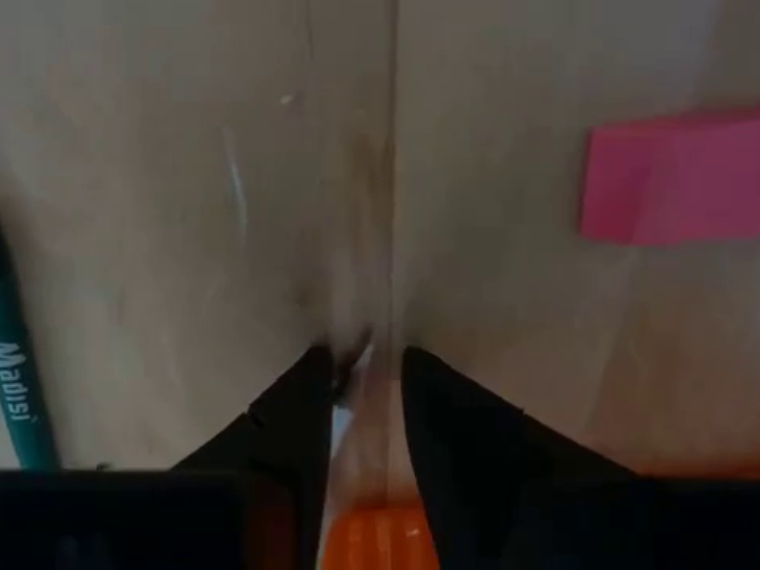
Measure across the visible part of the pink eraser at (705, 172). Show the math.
Real span ≈ 2.1 cm
Edge pixels: (700, 111), (711, 239)
Span in the image = √((711 − 700)² + (239 − 111)²) = 128 px
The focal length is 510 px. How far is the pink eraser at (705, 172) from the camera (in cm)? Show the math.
Distance = focal length × real span ÷ span in the image = 510 × 2.1 ÷ 128 = 8.4 cm
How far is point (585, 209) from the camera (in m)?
0.09
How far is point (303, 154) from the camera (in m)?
0.08
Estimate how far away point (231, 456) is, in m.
0.06
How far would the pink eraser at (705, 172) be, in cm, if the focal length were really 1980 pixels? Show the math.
Distance = focal length × real span ÷ span in the image = 1980 × 2.1 ÷ 128 = 32.5 cm
